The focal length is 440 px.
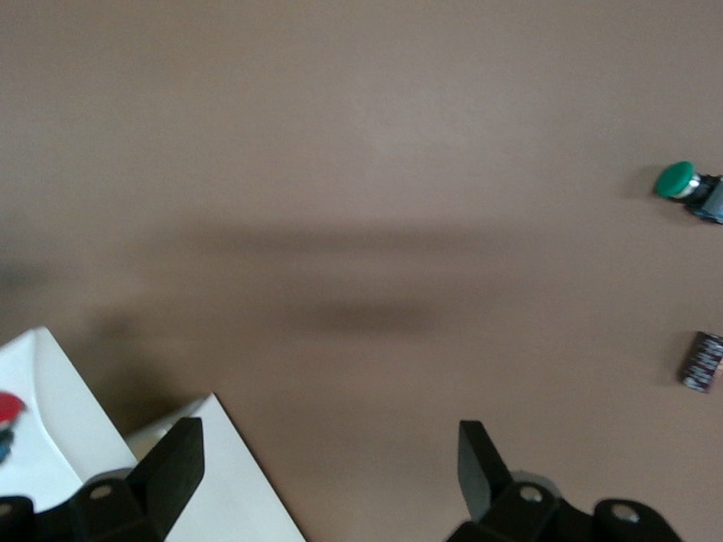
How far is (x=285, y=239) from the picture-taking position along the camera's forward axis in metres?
0.51

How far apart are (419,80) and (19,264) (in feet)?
1.78

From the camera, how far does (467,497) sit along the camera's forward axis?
13.6 centimetres

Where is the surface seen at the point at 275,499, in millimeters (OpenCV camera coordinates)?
(-118, 302, 577)

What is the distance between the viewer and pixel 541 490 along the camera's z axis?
0.345 feet

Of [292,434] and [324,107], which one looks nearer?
[324,107]

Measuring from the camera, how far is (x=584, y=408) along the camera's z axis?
51.6 centimetres

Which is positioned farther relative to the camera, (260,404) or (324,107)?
(260,404)

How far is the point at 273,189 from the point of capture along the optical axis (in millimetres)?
498

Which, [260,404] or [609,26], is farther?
[260,404]

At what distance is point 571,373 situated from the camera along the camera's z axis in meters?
0.51

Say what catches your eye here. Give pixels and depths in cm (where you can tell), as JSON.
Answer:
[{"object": "small dark block", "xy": [703, 360], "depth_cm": 47.0}, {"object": "red button", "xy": [10, 405]}, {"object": "drawer", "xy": [67, 440], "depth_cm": 38.4}]

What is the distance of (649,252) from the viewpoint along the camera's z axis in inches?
18.52

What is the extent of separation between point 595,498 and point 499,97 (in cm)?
49.5

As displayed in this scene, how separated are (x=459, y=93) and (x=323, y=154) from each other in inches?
6.21

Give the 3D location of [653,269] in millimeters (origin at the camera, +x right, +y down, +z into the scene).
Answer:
(316, -4, 474)

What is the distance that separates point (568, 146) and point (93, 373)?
64.6 cm

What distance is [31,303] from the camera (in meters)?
0.56
